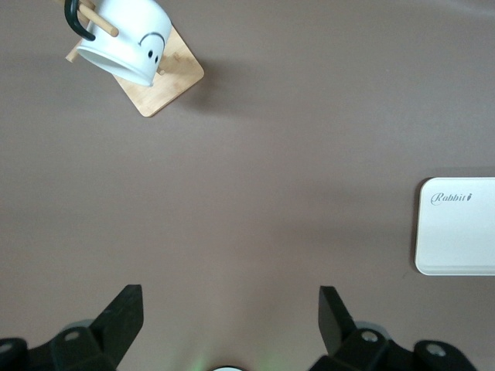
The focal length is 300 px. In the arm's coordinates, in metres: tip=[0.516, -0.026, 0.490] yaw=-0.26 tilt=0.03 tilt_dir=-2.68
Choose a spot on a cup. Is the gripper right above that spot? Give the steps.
Cup: at (124, 46)
Where the gripper would land: (251, 192)
Offset right in the picture: about -0.135 m
Offset up in the picture: about 0.209 m
Picture right, in the arm's axes = (cos(yaw), sin(yaw)) = (cos(-0.26), sin(-0.26)) = (0.966, -0.257)
Picture up, in the arm's axes = (-sin(yaw), cos(yaw)) = (0.257, 0.966)
Move = offset right * picture right + offset up * picture up = -0.135 * (0.966, -0.257) + 0.209 * (0.257, 0.966) = (-0.077, 0.237) m
New position = tip + move = (0.516, -0.026) + (-0.077, 0.237) = (0.439, 0.211) m
Length of the move = sqrt((-0.077)^2 + 0.237^2) = 0.249 m
Lined up (within 0.02 m)? 0.249 >= 0.02, so no
